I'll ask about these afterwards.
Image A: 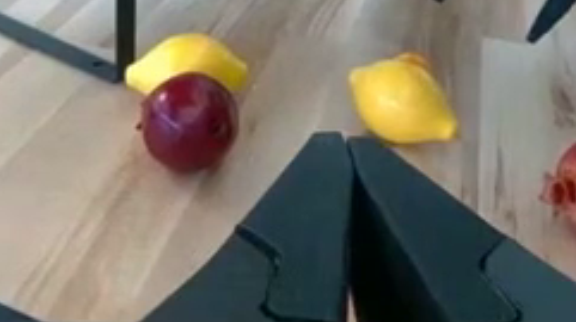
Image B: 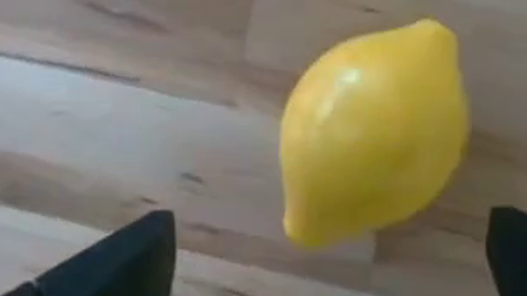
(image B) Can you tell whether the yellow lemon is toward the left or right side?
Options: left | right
right
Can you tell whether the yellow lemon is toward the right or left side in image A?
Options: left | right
right
